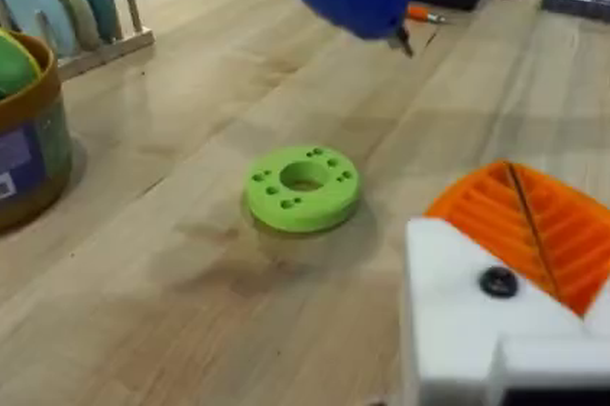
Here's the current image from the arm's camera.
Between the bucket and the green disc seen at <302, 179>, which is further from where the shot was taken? The green disc.
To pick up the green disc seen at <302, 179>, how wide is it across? 3.3 inches.
